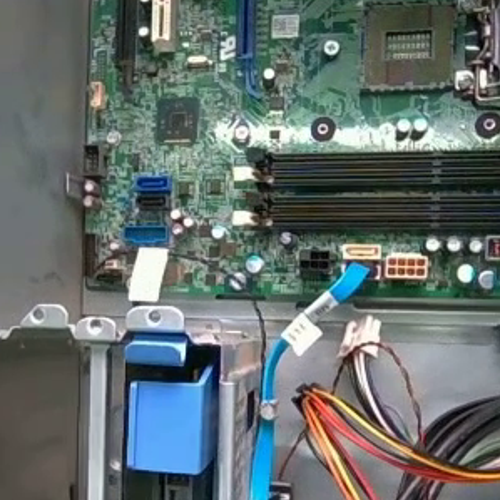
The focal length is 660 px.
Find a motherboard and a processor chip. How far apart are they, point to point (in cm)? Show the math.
Motherboard: pixel (295, 121), depth ≈ 32.5 cm
Processor chip: pixel (410, 40), depth ≈ 31.2 cm
Offset in the image plane ≈ 6.3 cm
Depth offset = 32.5 - 31.2 = 1.3 cm
Total distance = √(offset in the image plane² + depth offset²) = √(6.3² + 1.3²) = 6.4 cm
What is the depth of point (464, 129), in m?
0.309
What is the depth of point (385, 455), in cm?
25.6
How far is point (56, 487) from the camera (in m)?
0.327
